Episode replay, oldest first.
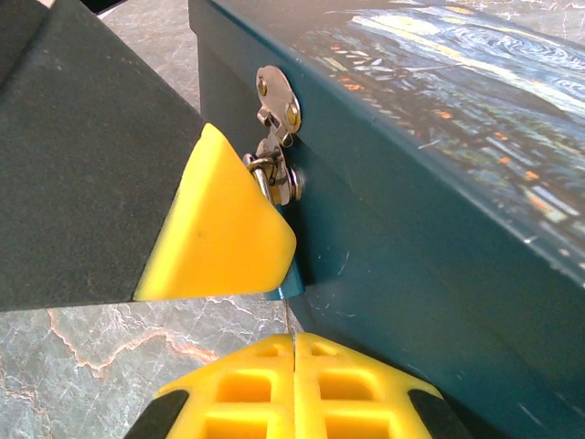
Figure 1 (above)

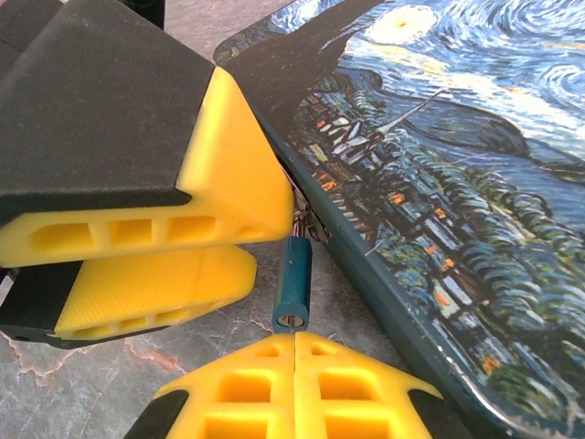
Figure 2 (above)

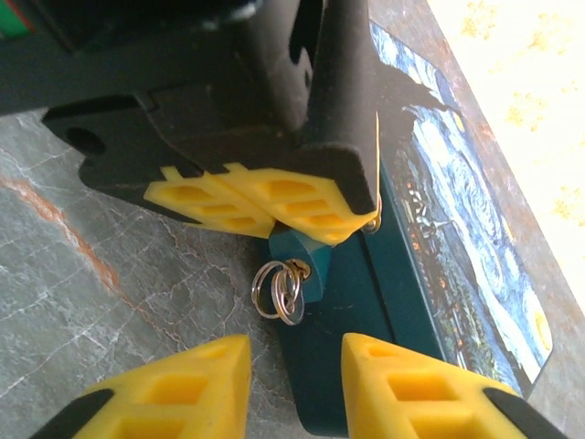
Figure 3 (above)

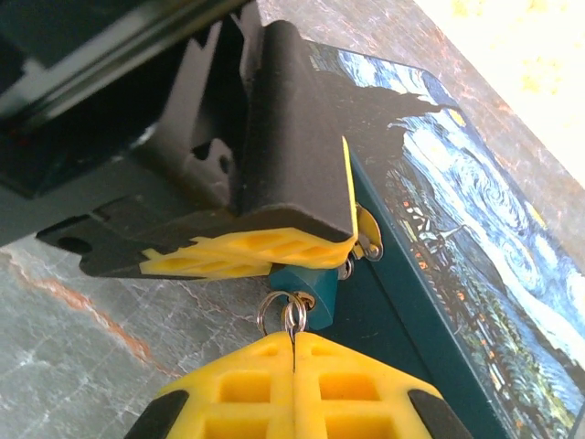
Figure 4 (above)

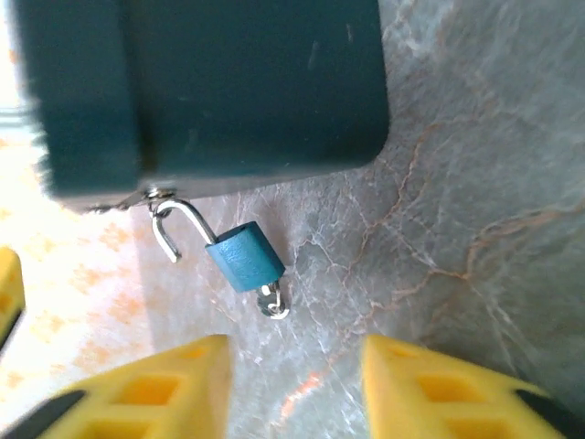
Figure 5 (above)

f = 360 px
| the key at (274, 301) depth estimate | 0.16 meters |
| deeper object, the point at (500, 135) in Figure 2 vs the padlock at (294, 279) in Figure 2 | the padlock at (294, 279) in Figure 2 |
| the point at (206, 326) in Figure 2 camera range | 0.16 meters |
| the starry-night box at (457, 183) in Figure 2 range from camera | 0.08 meters |
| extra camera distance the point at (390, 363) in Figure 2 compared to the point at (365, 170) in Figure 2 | 0.04 meters |
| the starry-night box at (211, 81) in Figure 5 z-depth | 0.07 meters |
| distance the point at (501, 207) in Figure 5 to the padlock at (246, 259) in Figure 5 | 0.09 meters |
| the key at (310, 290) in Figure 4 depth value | 0.10 meters |
